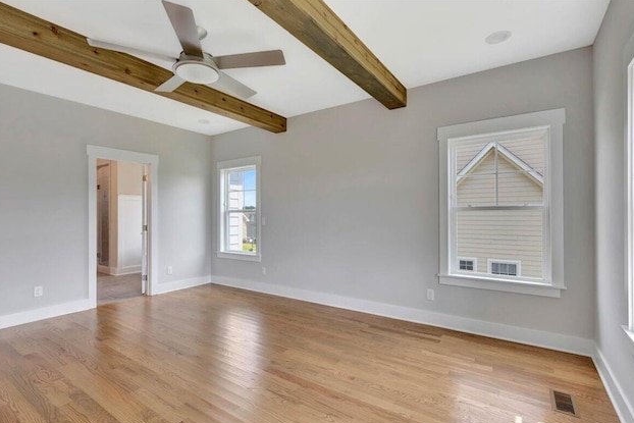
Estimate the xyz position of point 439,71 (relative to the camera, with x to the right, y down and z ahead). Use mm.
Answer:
(1278, -1451, 3270)

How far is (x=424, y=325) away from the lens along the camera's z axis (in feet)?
11.5

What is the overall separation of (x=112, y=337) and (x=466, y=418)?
128 inches

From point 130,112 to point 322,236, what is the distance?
3287mm

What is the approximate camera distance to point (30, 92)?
3.75 meters

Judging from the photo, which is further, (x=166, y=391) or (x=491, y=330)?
(x=491, y=330)

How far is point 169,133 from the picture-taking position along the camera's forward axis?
522cm

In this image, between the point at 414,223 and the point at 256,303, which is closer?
the point at 414,223

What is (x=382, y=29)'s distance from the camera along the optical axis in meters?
2.53

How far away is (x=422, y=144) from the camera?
3594 mm

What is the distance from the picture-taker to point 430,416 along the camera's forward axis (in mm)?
1941

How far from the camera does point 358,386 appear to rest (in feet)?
7.45

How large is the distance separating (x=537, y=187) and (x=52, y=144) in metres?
5.52

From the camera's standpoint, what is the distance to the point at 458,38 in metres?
2.66

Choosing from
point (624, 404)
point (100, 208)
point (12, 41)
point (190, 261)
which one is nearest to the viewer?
point (624, 404)

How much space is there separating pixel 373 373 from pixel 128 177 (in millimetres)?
6632

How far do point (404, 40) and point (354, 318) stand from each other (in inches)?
117

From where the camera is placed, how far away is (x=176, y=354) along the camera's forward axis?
2.81 m

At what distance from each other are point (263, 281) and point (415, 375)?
3.12 meters

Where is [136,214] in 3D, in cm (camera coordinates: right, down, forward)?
(-401, 7, 699)

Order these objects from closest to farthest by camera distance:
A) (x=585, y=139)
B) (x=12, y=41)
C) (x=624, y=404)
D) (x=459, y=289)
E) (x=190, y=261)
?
(x=624, y=404) < (x=12, y=41) < (x=585, y=139) < (x=459, y=289) < (x=190, y=261)

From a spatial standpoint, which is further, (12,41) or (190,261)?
(190,261)

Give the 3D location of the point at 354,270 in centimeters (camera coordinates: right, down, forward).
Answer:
(49, 78, 411)
